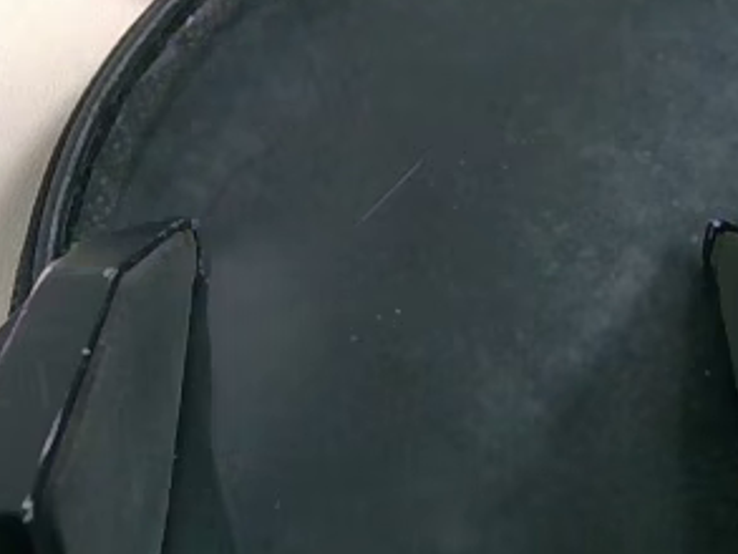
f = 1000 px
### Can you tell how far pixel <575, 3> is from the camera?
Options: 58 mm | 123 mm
123 mm

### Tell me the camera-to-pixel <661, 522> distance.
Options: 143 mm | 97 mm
97 mm

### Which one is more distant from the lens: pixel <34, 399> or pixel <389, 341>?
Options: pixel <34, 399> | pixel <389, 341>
pixel <389, 341>

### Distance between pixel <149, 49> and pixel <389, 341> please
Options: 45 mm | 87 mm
45 mm

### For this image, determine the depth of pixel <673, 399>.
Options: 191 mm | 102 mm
102 mm

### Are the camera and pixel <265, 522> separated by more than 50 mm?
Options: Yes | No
Yes

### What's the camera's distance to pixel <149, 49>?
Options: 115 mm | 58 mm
115 mm

